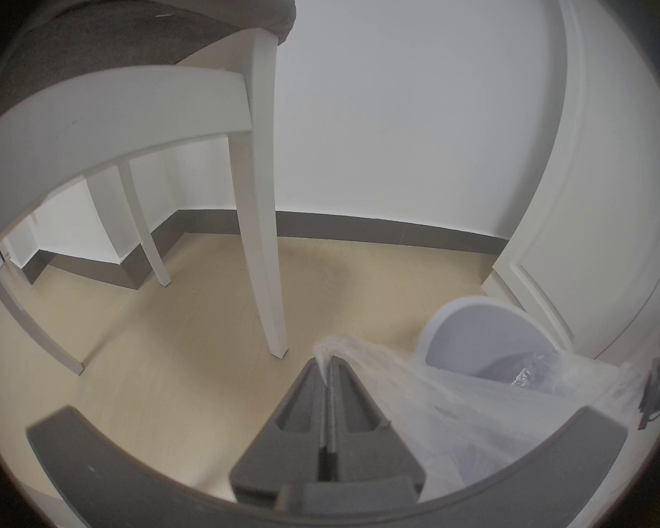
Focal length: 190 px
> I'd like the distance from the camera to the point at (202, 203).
Around 52.3 cm
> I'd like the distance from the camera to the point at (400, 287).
Around 50.5 cm
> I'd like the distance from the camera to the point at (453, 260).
Around 64.5 cm
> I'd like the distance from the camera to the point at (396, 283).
Around 51.7 cm
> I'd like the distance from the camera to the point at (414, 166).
Around 49.1 cm
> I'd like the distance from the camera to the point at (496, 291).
Around 47.7 cm
